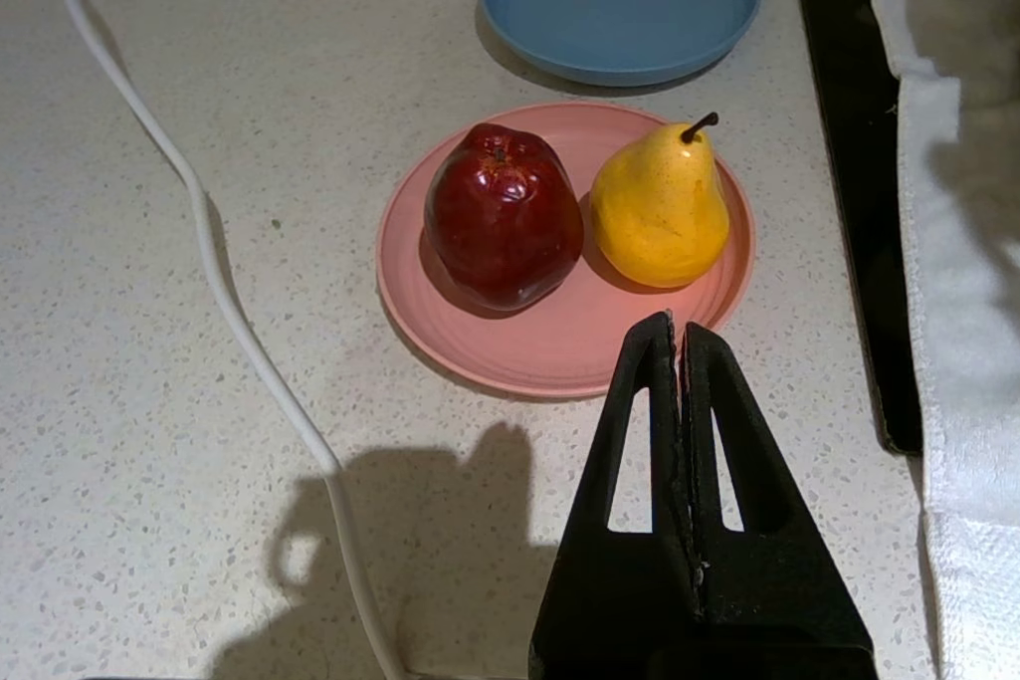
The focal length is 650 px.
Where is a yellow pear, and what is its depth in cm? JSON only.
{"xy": [660, 215], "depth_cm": 28.9}
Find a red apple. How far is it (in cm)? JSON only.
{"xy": [501, 207], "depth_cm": 26.8}
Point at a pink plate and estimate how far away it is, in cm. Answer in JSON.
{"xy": [536, 351], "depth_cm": 31.6}
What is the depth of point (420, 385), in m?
0.312
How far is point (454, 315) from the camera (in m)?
0.323
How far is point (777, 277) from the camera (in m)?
0.354
